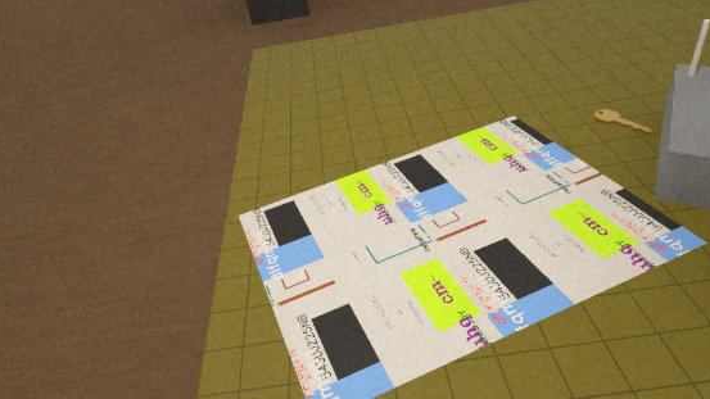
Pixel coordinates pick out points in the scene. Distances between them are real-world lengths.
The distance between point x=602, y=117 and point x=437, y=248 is 23.4 centimeters.
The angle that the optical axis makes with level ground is 40 degrees.
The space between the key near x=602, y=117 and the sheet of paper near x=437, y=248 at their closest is 5.5 centimeters.
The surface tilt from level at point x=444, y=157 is 0 degrees.
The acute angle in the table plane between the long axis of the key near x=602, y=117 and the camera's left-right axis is 54 degrees.
